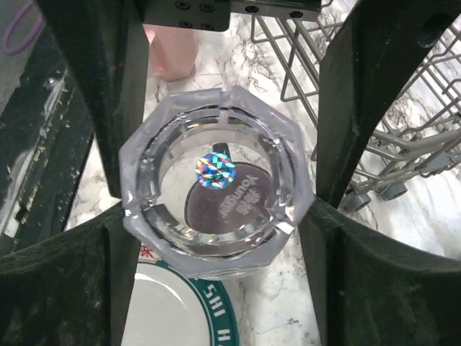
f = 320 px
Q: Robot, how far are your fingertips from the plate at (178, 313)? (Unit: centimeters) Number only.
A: 20.2
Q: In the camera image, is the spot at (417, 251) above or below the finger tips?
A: below
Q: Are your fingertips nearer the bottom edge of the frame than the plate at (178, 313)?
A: no
